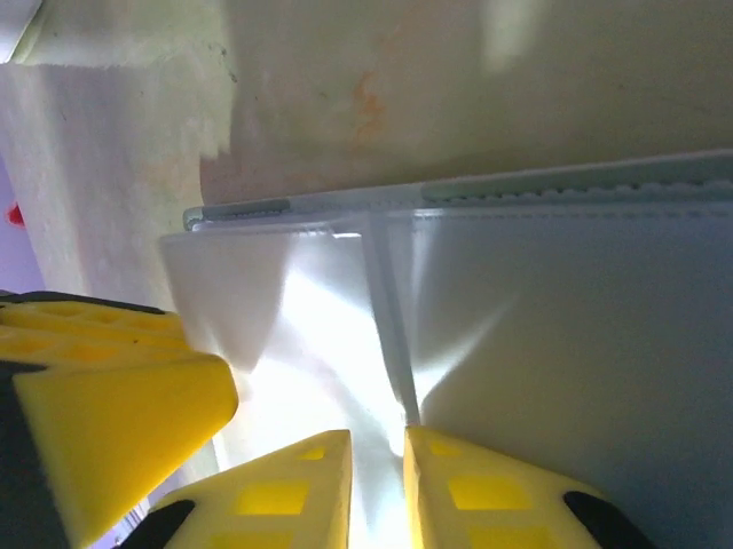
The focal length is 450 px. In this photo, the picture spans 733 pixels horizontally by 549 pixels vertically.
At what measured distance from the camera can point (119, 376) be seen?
85 mm

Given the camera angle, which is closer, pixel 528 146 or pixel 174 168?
pixel 528 146

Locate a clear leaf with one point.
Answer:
(389, 332)

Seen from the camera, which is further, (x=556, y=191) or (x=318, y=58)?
(x=318, y=58)

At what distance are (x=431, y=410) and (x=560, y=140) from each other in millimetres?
54

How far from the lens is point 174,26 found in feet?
0.427

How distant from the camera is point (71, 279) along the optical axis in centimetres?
36.1

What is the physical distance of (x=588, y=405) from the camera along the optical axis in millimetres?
64

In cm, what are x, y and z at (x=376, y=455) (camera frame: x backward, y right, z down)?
(-10.4, 0.2, 4.2)

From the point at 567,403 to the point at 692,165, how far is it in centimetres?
3.6

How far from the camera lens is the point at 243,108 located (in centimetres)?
11.6

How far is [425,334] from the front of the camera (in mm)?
82

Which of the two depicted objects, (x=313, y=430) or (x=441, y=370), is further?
(x=313, y=430)

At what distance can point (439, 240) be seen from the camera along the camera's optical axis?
0.244 feet

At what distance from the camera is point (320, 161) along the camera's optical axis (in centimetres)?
9.9

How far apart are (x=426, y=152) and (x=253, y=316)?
0.223 ft

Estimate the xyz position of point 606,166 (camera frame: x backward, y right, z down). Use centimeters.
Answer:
(-5.7, 3.1, -1.4)
